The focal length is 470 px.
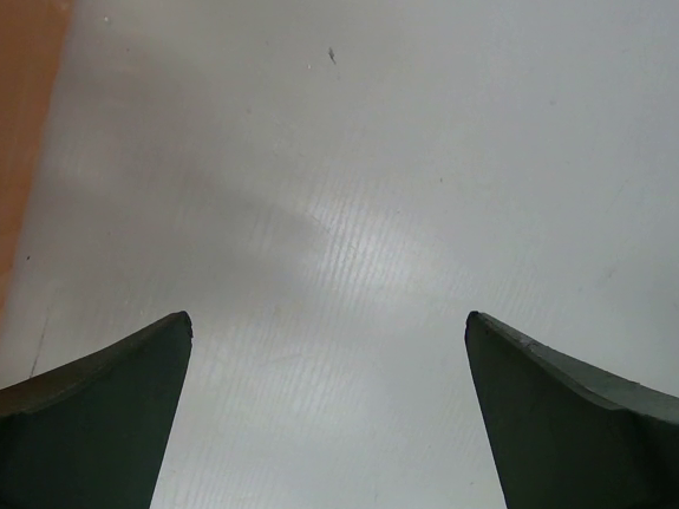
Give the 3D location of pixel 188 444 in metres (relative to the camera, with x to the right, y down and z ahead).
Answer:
(-0.084, 0.105, 0.246)

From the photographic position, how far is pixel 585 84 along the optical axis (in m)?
0.276

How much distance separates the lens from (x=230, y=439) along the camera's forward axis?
9.90 inches

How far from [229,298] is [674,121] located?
0.981ft

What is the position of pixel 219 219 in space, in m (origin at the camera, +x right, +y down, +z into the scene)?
(-0.061, -0.017, 0.230)

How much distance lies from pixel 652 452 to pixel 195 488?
0.819 feet

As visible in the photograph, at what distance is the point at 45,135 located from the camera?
203 mm

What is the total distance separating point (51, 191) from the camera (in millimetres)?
209

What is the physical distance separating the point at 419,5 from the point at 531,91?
0.267 ft

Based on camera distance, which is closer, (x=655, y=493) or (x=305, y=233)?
(x=655, y=493)

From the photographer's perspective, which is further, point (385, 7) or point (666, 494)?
point (385, 7)

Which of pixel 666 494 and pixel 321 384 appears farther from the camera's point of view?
pixel 321 384

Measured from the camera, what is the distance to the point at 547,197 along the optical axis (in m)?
0.280

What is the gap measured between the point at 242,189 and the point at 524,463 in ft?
0.580

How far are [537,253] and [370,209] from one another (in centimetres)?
11.3

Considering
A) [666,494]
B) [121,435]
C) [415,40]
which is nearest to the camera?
[666,494]

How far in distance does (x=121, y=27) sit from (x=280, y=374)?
187mm

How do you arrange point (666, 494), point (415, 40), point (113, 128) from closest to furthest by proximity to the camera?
point (666, 494) < point (113, 128) < point (415, 40)

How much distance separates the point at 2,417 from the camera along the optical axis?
6.6 cm

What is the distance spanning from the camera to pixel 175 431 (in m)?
0.243

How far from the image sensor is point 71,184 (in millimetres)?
210

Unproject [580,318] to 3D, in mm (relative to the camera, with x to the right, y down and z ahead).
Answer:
(157, 42, 301)

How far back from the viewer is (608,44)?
27.6 cm
